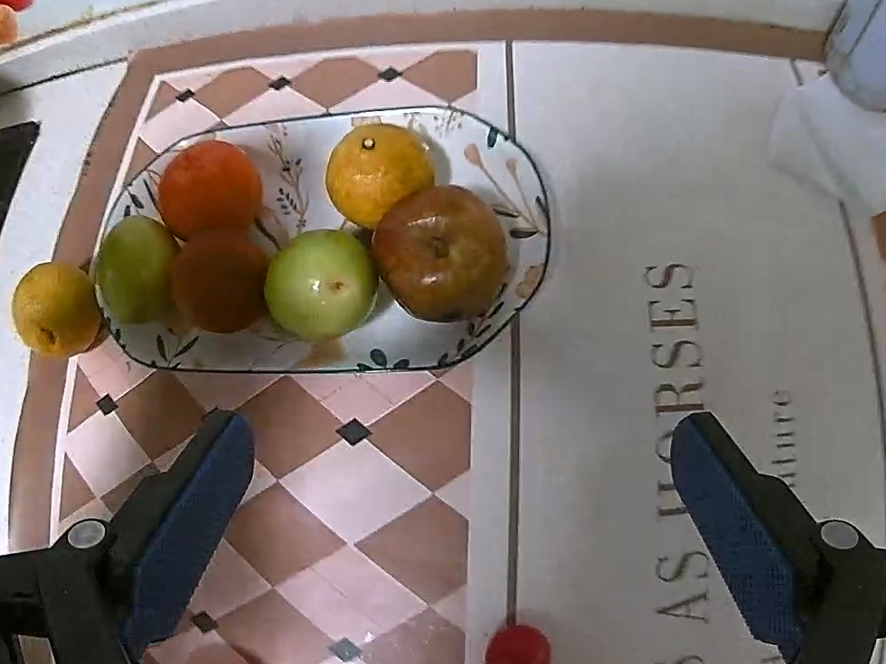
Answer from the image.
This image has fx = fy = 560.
Moving a pointer rightward across the image, is the yellow lemon reached after the brown apple?

no

With x set to the brown apple's center column, would img[:, x:] contain the yellow lemon's center?

no

